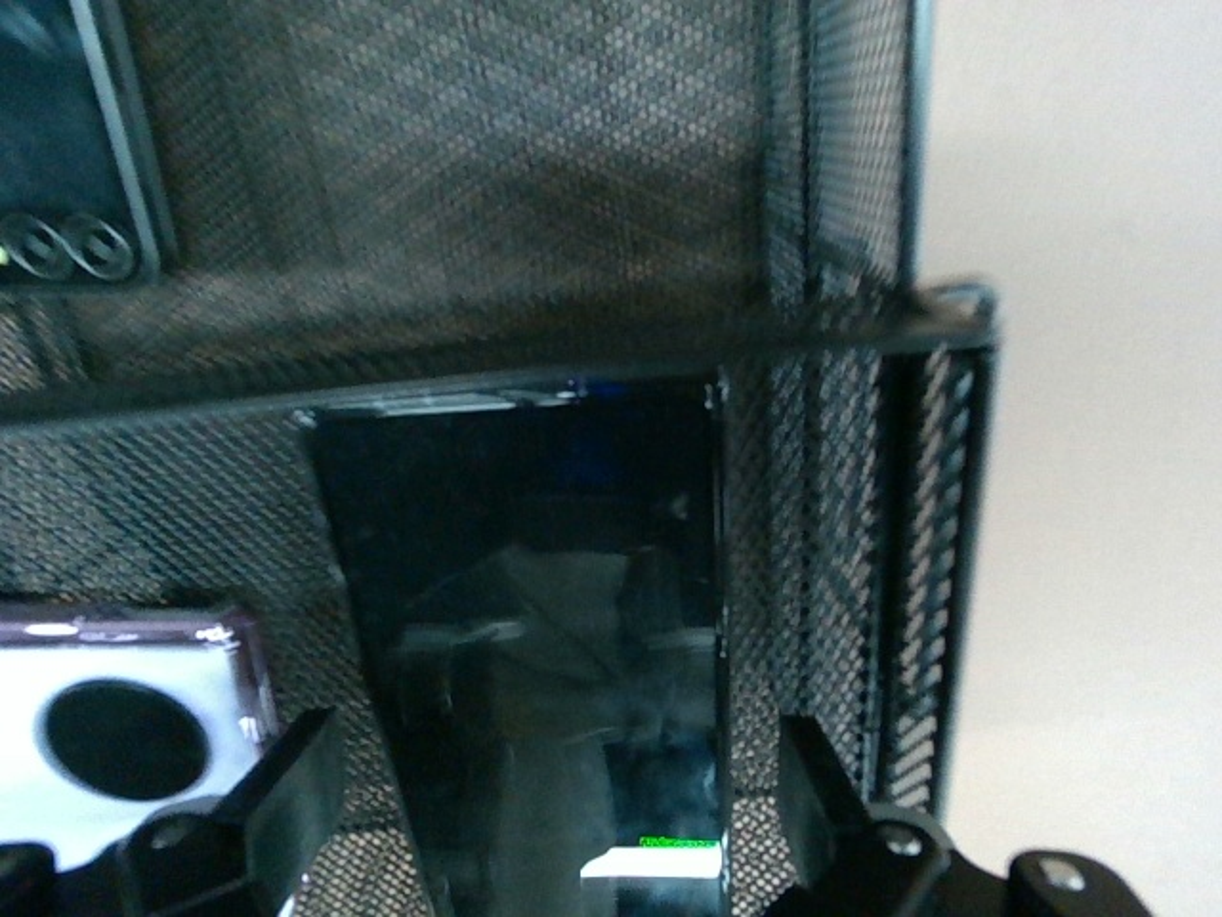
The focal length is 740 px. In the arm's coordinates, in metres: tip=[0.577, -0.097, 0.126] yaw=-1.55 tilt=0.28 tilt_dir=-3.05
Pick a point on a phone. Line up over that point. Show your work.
Phone: pixel (527, 533)
Going straight down, the gripper lands at: (568, 699)
Offset right in the image ≈ -0.007 m
Offset up in the image ≈ 0.045 m
Image right, in the arm's axes = (cos(yaw), sin(yaw)) = (cos(-1.55), sin(-1.55)) = (0.021, -1.000)
Image up, in the arm's axes = (-sin(yaw), cos(yaw)) = (1.000, 0.021)
Move = offset right × image right + offset up × image up = -0.007 × (0.021, -1.000) + 0.045 × (1.000, 0.021) = (0.045, 0.008) m
Goal = tip + move = (0.577, -0.097) + (0.045, 0.008) = (0.622, -0.089) m
Distance to move = √(0.045² + 0.008²) = 0.046 m
Lined up before the move (within 0.02 m)? 0.046 ≥ 0.02, so no
